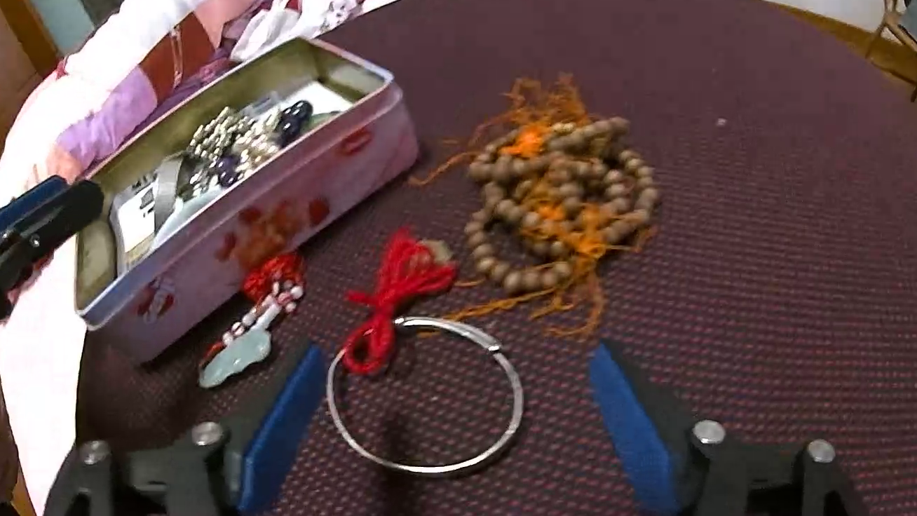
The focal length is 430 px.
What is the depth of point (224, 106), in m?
0.284
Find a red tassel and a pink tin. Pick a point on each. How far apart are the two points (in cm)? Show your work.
Red tassel: pixel (409, 275), depth ≈ 17.5 cm
Pink tin: pixel (144, 306), depth ≈ 16.6 cm
Difference in the image plane ≈ 13.1 cm
Depth difference = 17.5 − 16.6 = 0.9 cm
Total distance = √(difference in the image plane² + depth difference²) = √(13.1² + 0.9²) = 13.1 cm
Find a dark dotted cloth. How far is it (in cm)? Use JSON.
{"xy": [814, 287], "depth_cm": 12.7}
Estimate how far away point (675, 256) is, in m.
0.156
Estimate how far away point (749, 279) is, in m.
0.140
